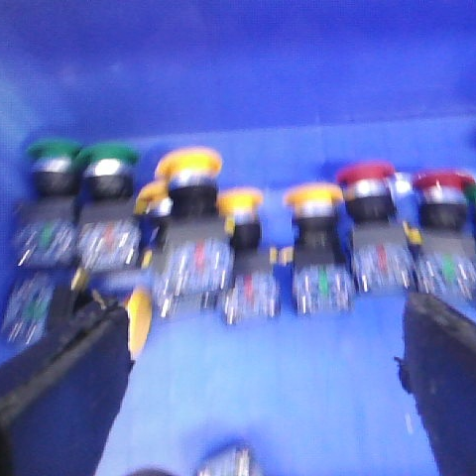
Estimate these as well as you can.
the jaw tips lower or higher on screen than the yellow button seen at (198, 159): lower
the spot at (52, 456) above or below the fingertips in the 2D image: below
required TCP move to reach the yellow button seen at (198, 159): left 3 cm, then up 1 cm, then forward 17 cm
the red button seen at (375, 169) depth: 30 cm
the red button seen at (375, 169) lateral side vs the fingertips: right
